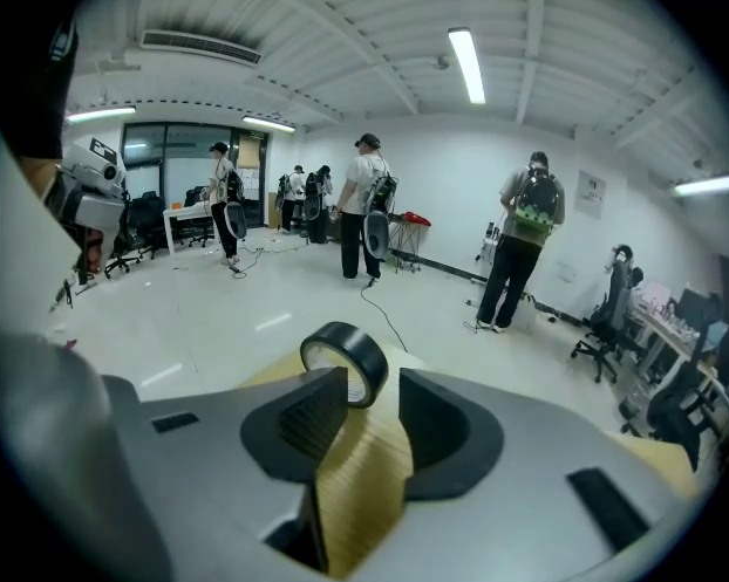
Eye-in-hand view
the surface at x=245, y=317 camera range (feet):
4.1
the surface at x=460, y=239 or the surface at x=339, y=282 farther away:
surface at x=460, y=239
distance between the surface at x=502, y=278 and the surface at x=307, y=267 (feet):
7.3
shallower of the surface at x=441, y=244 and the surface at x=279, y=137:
surface at x=441, y=244
